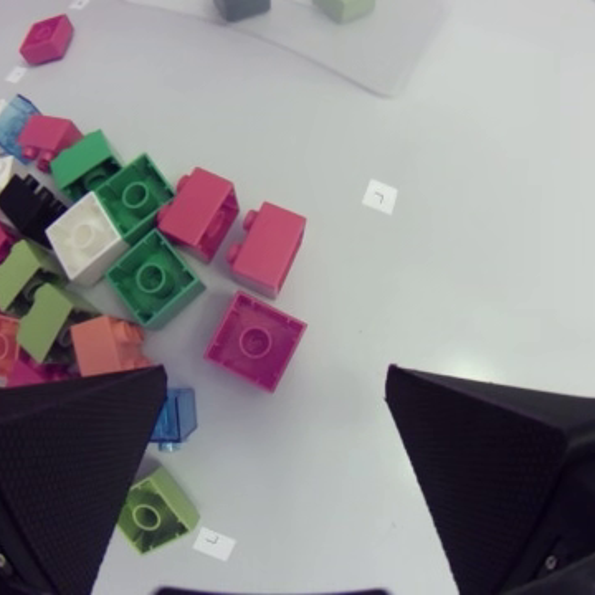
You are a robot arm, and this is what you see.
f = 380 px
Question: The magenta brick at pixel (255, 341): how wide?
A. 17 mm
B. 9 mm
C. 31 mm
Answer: C

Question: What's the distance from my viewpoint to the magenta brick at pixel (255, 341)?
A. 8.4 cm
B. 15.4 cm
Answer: B

